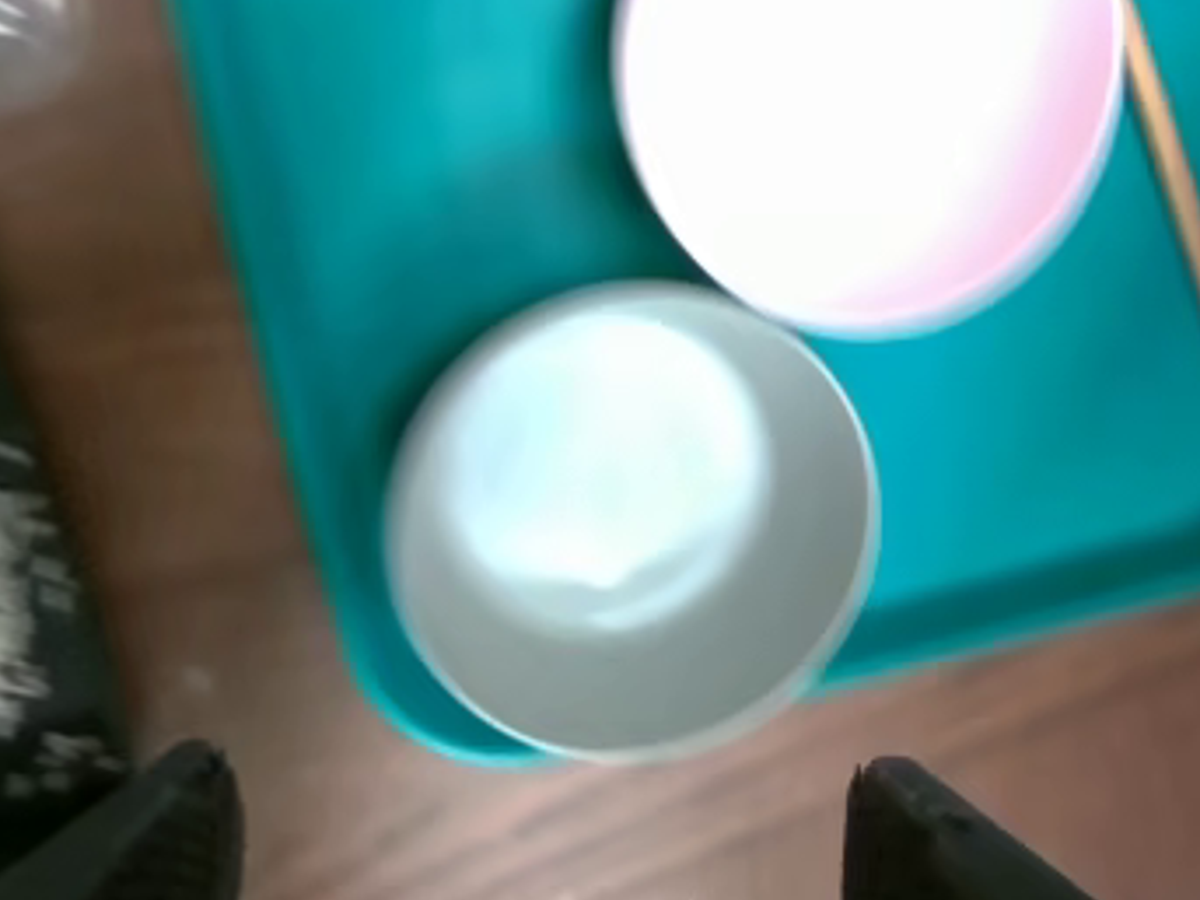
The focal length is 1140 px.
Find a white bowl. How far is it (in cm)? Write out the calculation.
Pixel: (634, 488)
Opposite edges: (390, 521), (876, 521)
Size in the image = 876 − 390 = 486 px
Actual size ≈ 12.4 cm
Distance from the camera = focal length × actual size / size in the image = 1140 × 12.4 / 486 = 29.1 cm
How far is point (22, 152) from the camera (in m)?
0.279
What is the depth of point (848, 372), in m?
0.326
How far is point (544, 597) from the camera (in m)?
0.313
